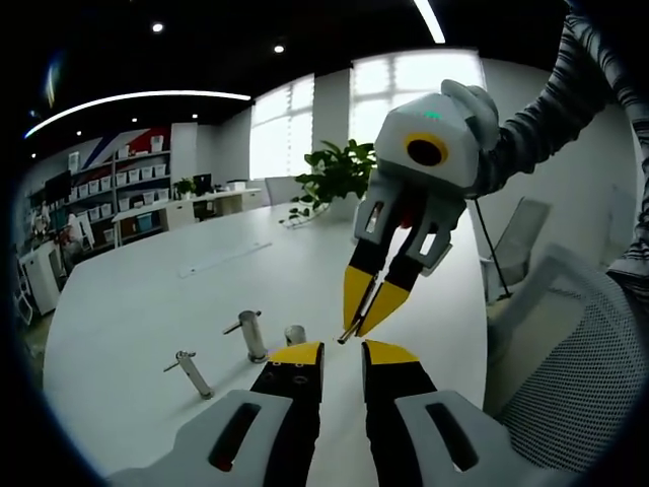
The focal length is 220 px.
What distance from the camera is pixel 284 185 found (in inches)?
58.54

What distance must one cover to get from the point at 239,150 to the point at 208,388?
204.10 inches

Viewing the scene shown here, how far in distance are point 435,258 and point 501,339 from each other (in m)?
0.24

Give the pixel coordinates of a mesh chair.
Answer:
(568, 355)

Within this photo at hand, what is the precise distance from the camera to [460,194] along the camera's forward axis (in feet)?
0.45

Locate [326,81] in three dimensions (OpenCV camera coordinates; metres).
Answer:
(-0.184, -2.565, 2.576)

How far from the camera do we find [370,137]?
2.55m

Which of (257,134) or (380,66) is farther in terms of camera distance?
(257,134)

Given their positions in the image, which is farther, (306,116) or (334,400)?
(306,116)

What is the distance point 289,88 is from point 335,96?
1.26 m

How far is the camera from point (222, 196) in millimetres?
2974

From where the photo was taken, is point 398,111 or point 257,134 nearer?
point 398,111

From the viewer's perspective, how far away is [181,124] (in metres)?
3.55

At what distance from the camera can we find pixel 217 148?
4.72 meters

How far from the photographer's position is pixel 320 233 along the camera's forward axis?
734 mm

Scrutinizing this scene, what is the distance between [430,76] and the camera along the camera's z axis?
1876 mm

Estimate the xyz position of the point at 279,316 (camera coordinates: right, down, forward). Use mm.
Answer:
(-88, 101, 305)

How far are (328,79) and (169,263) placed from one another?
11.069ft
